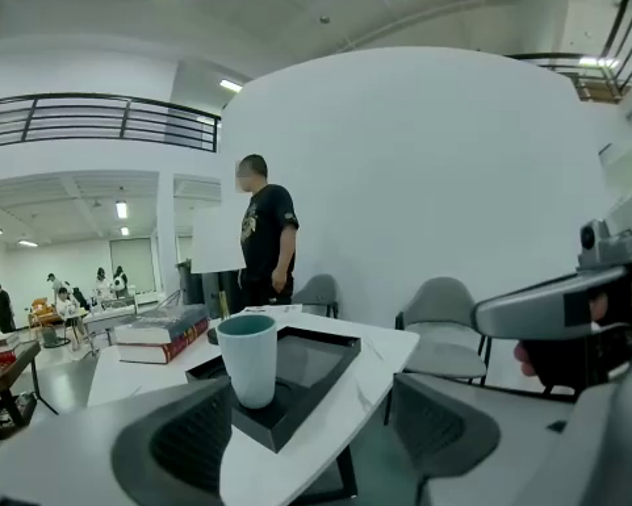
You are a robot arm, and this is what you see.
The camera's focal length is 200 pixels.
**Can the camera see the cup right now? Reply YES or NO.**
YES.

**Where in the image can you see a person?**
(267,237)

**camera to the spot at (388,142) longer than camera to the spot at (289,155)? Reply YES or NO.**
NO.

